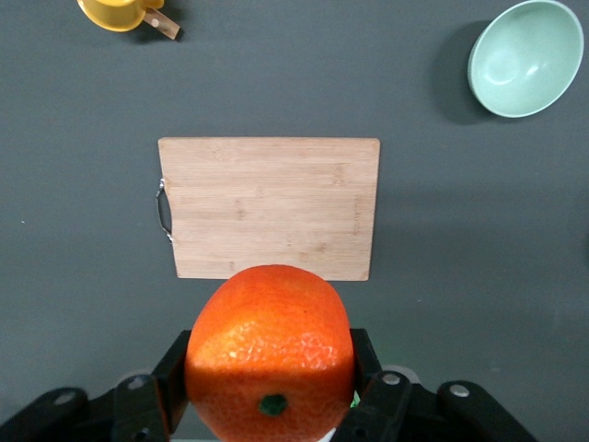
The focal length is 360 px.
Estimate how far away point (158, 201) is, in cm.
58.1
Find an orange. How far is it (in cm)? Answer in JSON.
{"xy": [269, 368], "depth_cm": 12.5}
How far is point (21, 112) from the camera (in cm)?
53.4
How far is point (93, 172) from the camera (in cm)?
56.6
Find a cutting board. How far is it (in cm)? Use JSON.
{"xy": [254, 202], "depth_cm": 56.6}
